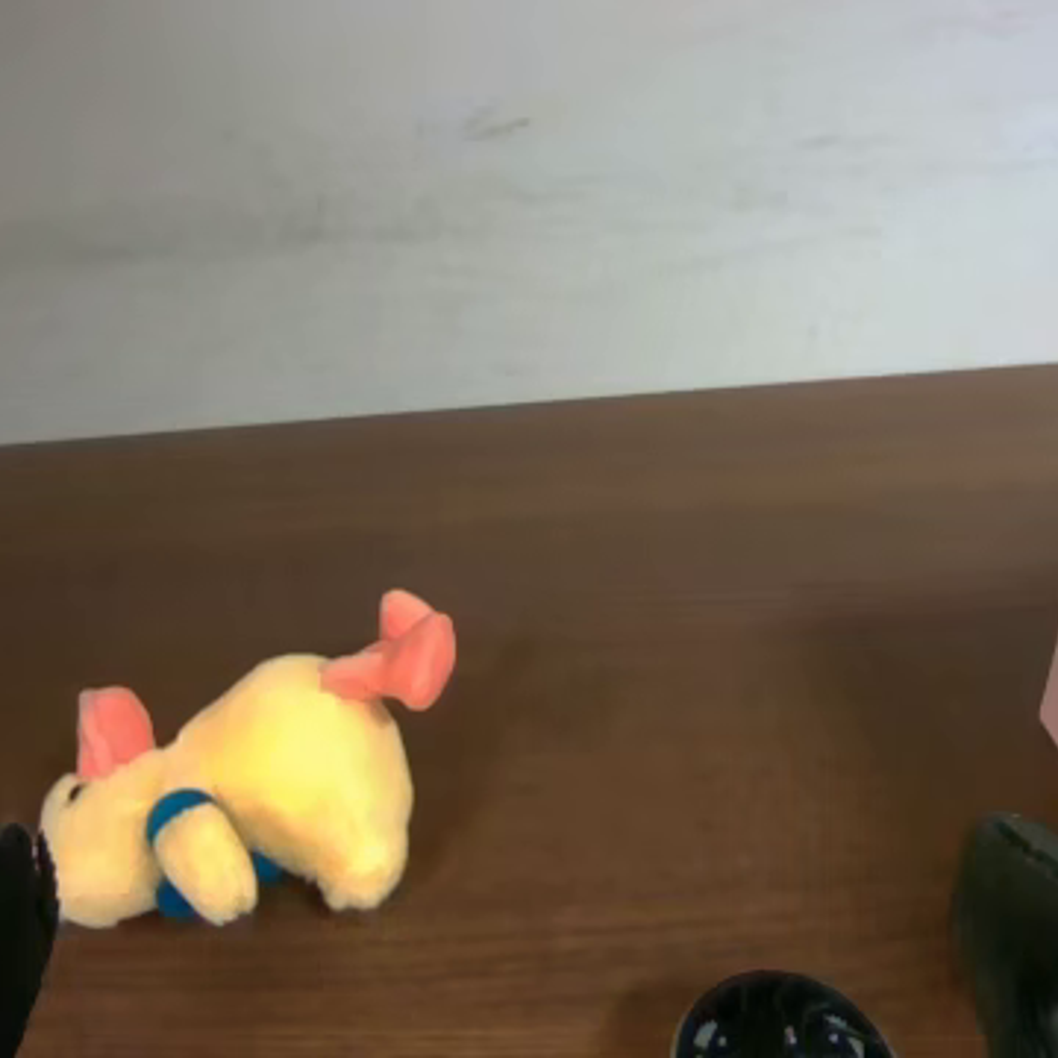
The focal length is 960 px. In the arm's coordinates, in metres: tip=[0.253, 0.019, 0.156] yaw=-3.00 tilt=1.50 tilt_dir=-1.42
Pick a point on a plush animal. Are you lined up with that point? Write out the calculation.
Plush animal: pixel (274, 794)
Spot straight below the gripper: below the picture
Offset right in the picture ≈ -0.081 m
Offset up in the picture ≈ 0.140 m
Picture right, in the arm's axes = (cos(yaw), sin(yaw)) = (cos(-3.00), sin(-3.00)) = (-0.990, -0.141)
Picture up, in the arm's axes = (-sin(yaw), cos(yaw)) = (0.141, -0.990)
Move = offset right × picture right + offset up × picture up = -0.081 × (-0.990, -0.141) + 0.140 × (0.141, -0.990) = (0.100, -0.127) m
Goal = tip + move = (0.253, 0.019) + (0.100, -0.127) = (0.353, -0.108) m
Distance to move = √(0.100² + (-0.127)²) = 0.162 m
Lined up (within 0.02 m)? 0.162 ≥ 0.02, so no
